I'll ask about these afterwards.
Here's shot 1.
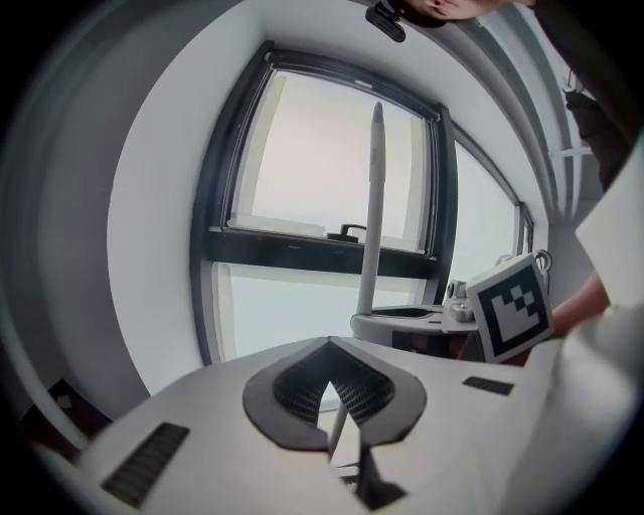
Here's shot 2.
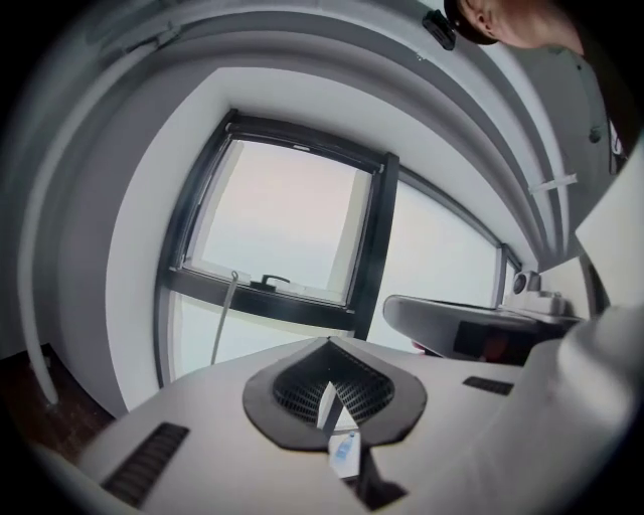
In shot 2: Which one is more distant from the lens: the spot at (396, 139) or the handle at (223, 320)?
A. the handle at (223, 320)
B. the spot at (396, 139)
B
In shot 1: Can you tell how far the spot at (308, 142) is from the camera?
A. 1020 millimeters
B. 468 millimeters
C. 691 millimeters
B
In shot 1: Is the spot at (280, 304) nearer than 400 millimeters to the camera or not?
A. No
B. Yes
A
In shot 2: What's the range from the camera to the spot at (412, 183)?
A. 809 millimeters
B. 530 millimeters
A
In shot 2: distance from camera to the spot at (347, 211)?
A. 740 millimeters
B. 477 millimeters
A
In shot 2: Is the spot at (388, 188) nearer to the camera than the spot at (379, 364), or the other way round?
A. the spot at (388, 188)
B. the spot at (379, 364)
B
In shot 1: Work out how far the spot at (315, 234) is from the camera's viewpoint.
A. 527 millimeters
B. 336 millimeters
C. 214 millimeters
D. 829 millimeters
A
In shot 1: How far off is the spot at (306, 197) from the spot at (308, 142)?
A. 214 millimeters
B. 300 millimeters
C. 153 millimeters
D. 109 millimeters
A
